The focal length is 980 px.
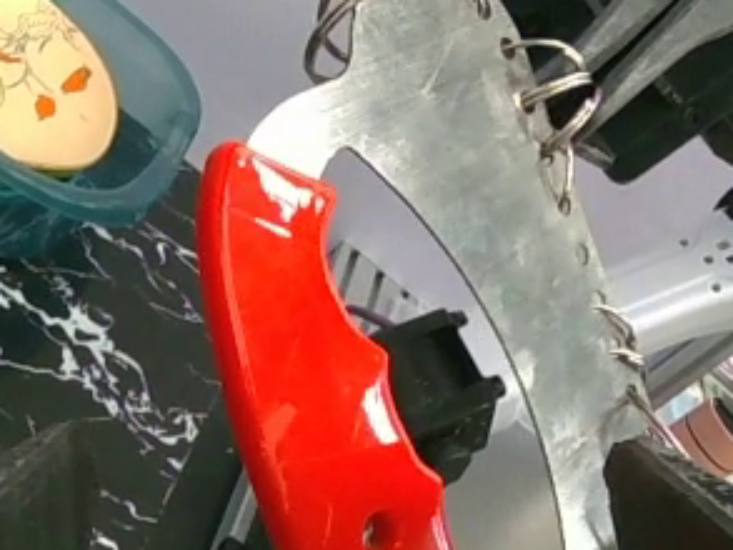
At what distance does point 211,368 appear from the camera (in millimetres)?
642

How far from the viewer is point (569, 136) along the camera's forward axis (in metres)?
0.178

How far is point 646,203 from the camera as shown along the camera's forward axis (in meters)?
0.841

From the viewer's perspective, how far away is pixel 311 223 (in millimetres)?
139

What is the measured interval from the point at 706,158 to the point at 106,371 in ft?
1.713

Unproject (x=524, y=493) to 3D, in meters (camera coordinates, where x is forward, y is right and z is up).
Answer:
(0.800, 0.131, -0.182)

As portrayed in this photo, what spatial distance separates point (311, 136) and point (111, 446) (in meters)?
0.430

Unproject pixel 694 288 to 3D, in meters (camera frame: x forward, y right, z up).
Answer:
(0.545, 0.183, -0.008)

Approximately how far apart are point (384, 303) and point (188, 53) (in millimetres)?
268

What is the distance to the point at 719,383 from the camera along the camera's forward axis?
131.2 centimetres

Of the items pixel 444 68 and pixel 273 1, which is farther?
pixel 273 1

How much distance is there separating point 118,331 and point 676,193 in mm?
487

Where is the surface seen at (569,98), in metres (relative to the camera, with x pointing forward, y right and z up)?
(0.188, 0.039, 0.033)

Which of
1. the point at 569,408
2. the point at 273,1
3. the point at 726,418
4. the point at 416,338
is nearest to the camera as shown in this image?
the point at 569,408

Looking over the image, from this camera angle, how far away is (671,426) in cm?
85.5

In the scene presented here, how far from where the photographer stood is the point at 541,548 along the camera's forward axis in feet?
2.499

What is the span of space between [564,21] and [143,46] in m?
0.520

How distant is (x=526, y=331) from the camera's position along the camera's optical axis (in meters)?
0.164

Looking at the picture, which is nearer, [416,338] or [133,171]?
[416,338]

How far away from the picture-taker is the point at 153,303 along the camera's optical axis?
25.51 inches

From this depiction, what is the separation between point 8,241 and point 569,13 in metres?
0.422

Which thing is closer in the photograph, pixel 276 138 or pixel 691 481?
pixel 691 481

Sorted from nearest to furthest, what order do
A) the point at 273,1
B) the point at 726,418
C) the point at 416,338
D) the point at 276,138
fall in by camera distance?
the point at 276,138 < the point at 416,338 < the point at 273,1 < the point at 726,418
